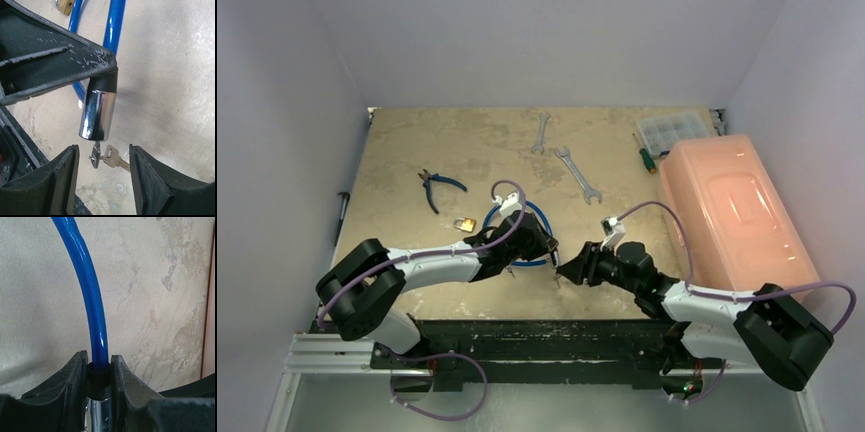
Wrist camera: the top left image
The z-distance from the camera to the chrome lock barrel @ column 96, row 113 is fourteen centimetres.
